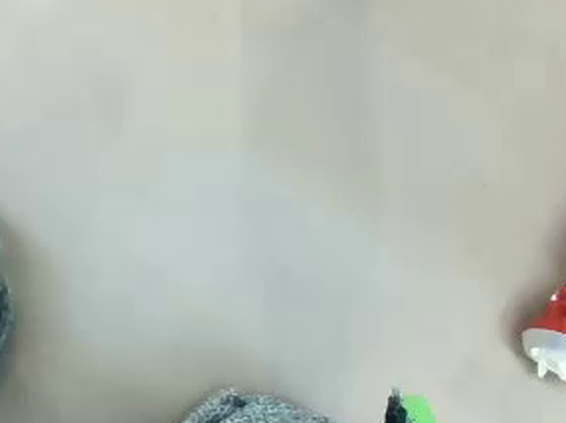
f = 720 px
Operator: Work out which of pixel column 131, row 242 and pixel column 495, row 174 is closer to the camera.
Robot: Pixel column 131, row 242.
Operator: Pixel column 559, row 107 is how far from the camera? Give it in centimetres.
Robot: About 32.9 cm.
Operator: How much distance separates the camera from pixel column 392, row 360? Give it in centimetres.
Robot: About 28.2 cm.
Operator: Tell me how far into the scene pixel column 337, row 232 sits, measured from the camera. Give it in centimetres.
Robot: About 28.3 cm.
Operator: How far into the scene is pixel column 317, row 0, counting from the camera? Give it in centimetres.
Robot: About 29.8 cm.
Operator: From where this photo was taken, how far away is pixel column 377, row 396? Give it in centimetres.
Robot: About 27.8 cm.
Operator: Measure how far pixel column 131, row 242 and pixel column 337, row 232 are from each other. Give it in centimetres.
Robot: About 8.1 cm.
